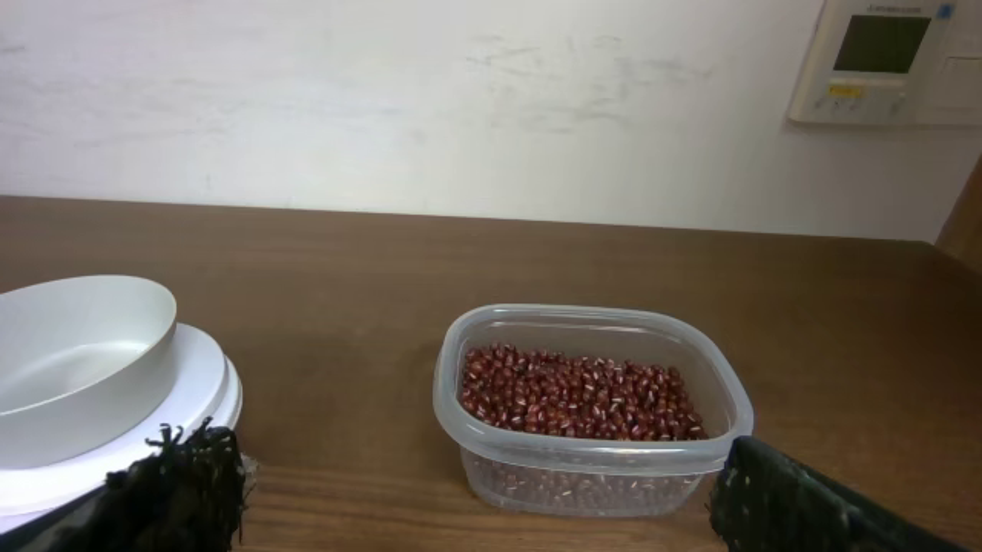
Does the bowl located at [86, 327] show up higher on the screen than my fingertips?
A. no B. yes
B

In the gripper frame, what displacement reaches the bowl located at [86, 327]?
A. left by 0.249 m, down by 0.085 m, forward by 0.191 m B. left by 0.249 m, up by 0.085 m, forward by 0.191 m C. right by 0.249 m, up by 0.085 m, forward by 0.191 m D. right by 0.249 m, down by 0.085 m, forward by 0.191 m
A

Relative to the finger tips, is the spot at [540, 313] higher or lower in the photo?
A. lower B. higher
B

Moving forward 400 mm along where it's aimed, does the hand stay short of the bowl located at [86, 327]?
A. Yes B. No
B

